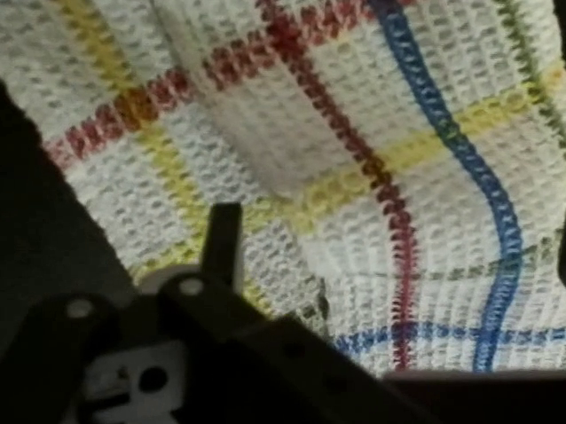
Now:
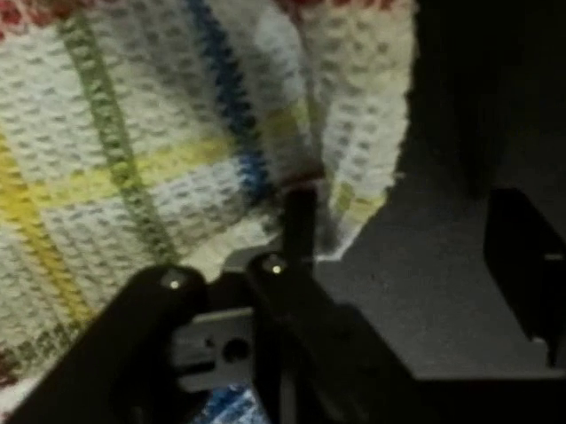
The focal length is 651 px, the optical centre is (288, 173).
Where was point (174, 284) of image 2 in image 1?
on the gripper
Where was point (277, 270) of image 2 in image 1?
on the gripper
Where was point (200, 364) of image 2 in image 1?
on the gripper
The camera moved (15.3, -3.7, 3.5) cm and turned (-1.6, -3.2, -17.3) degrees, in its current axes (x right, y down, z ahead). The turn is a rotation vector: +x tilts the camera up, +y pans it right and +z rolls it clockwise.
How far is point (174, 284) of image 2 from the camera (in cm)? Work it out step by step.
Same point in image 1: it moves with the camera, so can't triangulate
Depth by eye ≈ 11.5 cm
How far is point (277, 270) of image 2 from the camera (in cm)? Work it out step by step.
Same point in image 1: it moves with the camera, so can't triangulate
Depth by eye ≈ 12.1 cm
